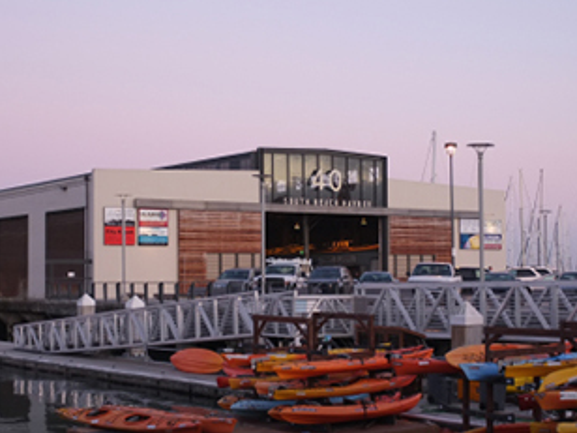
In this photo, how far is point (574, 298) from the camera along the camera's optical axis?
97.2 ft

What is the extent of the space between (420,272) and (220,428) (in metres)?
26.8

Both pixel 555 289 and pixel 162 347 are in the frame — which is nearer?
pixel 555 289

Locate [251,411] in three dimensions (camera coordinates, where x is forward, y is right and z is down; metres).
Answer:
(23.13, -0.83, 4.40)

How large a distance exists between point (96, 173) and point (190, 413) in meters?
35.7

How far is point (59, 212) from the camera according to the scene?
197 ft

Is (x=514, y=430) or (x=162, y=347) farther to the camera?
(x=162, y=347)

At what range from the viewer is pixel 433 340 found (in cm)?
2991

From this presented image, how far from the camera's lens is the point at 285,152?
6408 cm

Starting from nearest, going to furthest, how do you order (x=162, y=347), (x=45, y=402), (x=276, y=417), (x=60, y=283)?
(x=276, y=417) < (x=45, y=402) < (x=162, y=347) < (x=60, y=283)

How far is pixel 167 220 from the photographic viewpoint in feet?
192

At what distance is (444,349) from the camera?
29824 mm

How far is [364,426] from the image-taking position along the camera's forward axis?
21.5 meters

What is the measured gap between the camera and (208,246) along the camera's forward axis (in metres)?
60.0

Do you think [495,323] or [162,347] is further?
[162,347]

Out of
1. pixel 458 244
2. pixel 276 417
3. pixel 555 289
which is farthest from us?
pixel 458 244

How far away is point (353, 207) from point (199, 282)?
40.6 feet

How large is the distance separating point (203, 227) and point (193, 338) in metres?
25.0

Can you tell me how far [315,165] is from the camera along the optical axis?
6504 cm

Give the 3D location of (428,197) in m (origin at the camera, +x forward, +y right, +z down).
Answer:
(69.52, 9.42, -1.26)

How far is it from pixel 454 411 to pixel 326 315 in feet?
12.3

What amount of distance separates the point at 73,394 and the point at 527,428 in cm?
1913

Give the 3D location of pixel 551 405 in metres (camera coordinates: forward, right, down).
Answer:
(15.77, 4.05, 2.91)
